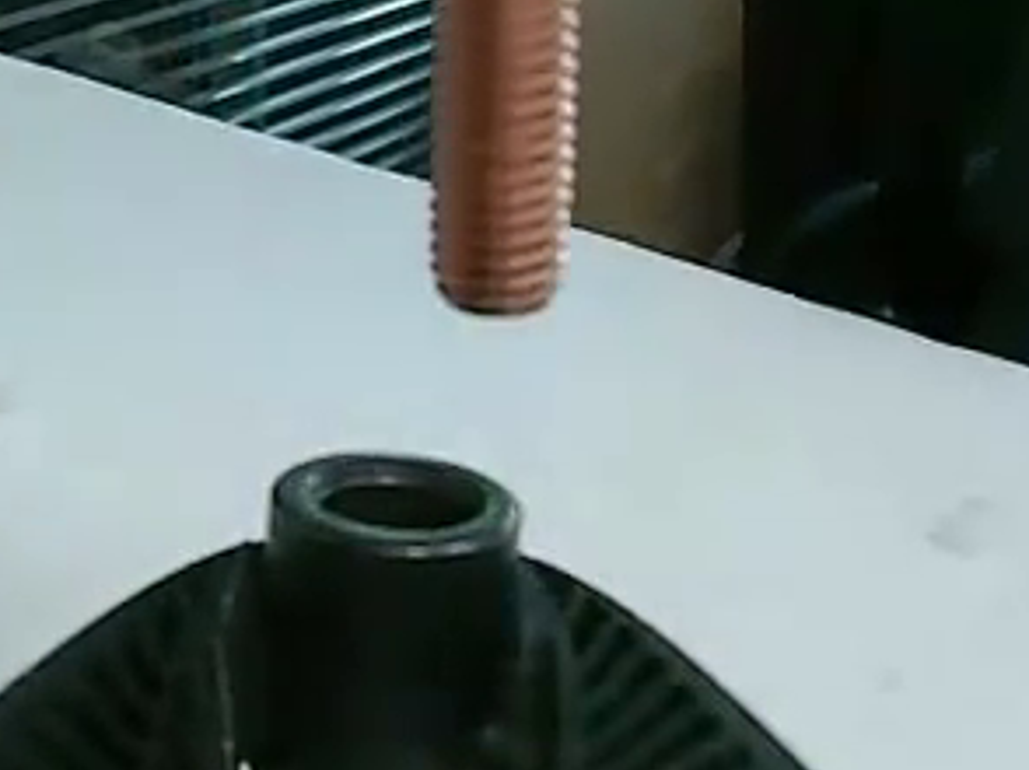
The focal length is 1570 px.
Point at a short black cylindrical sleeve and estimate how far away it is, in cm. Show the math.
Location: (386, 736)
Opposite edges: (268, 704), (484, 724)
Size in pixels = sqrt((484 - 268)^2 + (724 - 704)^2) = 217 px
True size ≈ 1.6 cm
Depth = focal length * true size / size in pixels = 1570 * 1.6 / 217 = 11.6 cm
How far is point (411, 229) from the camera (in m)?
0.525
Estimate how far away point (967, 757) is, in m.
0.306
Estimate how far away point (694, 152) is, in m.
1.284
